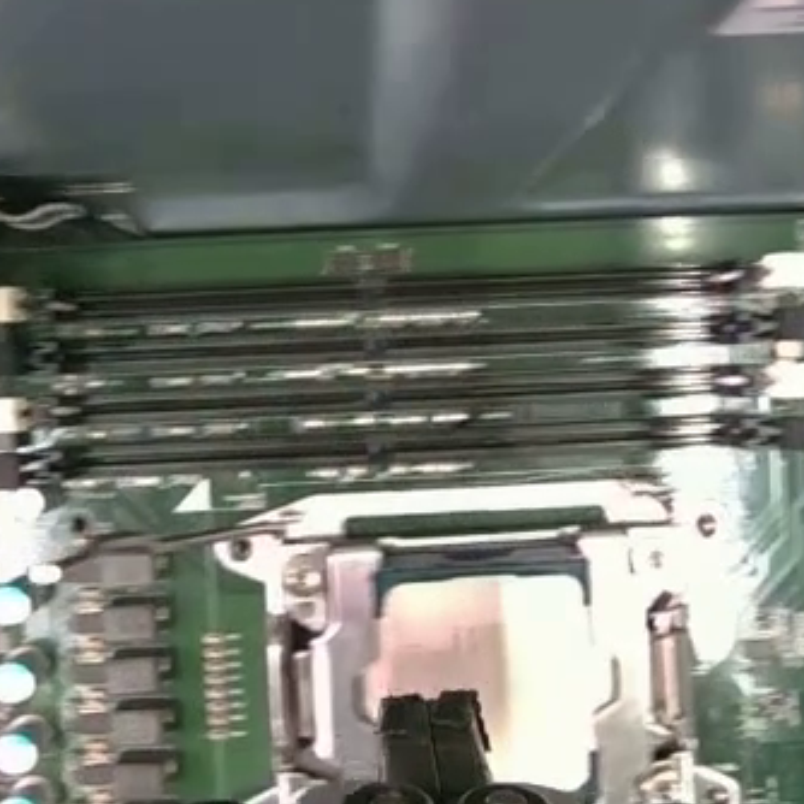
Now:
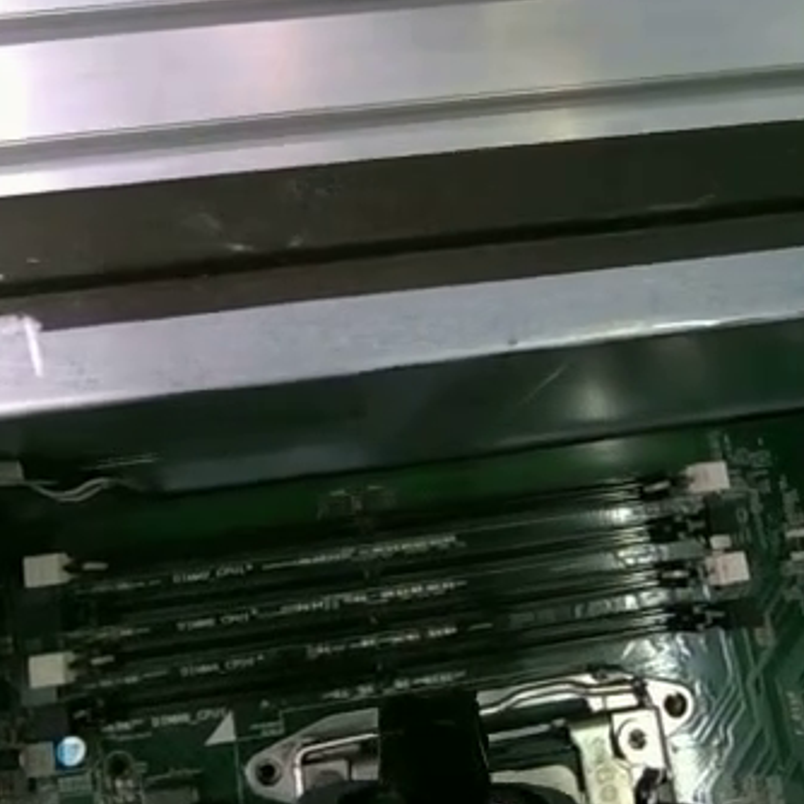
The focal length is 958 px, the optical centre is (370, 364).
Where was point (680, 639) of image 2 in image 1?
[724, 454]
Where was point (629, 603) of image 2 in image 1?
[671, 407]
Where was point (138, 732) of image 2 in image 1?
[101, 492]
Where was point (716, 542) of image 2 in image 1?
[784, 349]
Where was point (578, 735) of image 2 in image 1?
[590, 545]
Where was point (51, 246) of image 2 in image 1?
moved
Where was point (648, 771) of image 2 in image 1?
[664, 594]
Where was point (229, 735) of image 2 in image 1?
[203, 504]
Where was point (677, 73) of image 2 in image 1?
out of view
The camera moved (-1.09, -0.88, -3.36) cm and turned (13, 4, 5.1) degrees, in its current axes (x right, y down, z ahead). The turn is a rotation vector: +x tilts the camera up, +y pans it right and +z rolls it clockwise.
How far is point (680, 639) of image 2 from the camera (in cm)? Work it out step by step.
Same point in image 1: (724, 454)
Lens distortion: small
Without the rotation = (724, 454) rotated by (-13, -4, -5.1) degrees = (680, 646)
Shift in y = 646 − 639 = 7 px, too small to triangulate
Depth ≈ 22.4 cm
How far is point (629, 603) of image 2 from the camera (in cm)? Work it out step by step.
Same point in image 1: (671, 407)
Lens distortion: small
Without the rotation = (671, 407) rotated by (-13, -4, -5.1) degrees = (620, 603)
Shift in x = 620 − 629 = -9 px, too small to triangulate
Depth ≈ 22.5 cm
